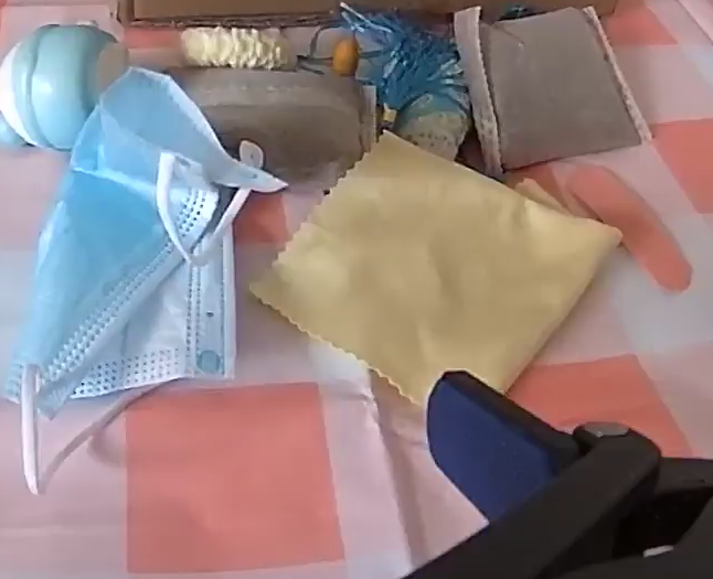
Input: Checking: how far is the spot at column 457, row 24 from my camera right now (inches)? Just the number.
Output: 12.6
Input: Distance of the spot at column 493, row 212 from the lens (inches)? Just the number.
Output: 11.2
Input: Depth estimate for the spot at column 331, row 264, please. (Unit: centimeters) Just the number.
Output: 26.5
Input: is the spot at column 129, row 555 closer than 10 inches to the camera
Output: yep
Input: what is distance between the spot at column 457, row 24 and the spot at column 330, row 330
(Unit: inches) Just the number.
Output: 5.7
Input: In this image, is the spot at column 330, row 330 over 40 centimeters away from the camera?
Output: nope
